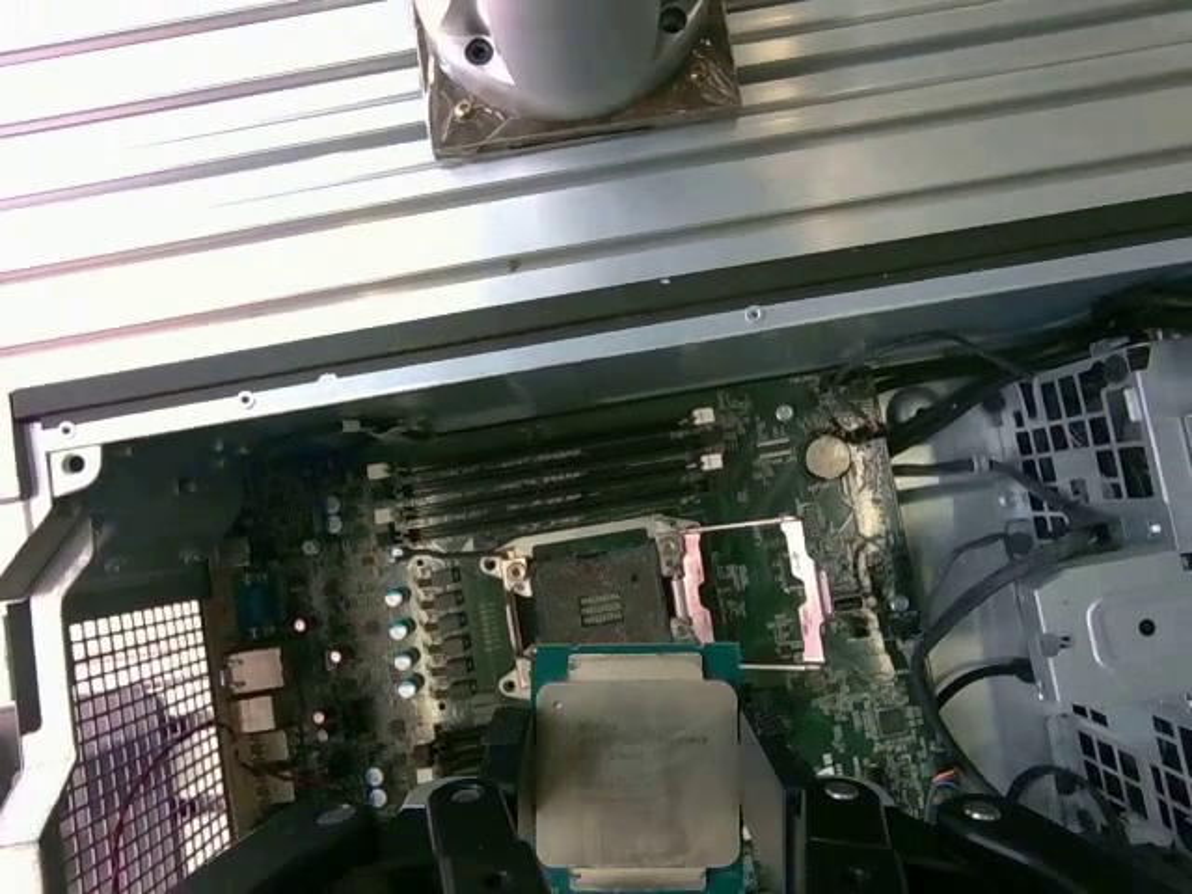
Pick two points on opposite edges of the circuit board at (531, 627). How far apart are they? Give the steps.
True size ≈ 28.3 cm
Endpoints: (286, 652), (912, 589)
Size in the image = √((912 - 286)² + (652 - 589)²) = 629 px
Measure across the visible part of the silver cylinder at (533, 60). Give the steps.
True size ≈ 12.0 cm
Endpoints: (438, 60), (682, 60)
Size in the image = 682 - 438 = 244 px
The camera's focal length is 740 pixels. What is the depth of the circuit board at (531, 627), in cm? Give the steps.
Distance = focal length · true size / size in the image = 740 · 28.3 / 629 = 33.3 cm
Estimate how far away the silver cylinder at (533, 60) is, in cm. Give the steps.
Distance = focal length · true size / size in the image = 740 · 12.0 / 244 = 36.4 cm
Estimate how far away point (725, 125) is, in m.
0.379
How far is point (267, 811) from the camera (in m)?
0.317
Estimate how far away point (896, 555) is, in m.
0.336
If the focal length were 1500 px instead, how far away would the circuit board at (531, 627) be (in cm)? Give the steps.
Distance = focal length · true size / size in the image = 1500 · 28.3 / 629 = 67.5 cm
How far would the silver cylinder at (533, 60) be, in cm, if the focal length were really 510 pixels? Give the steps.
Distance = focal length · true size / size in the image = 510 · 12.0 / 244 = 25.1 cm
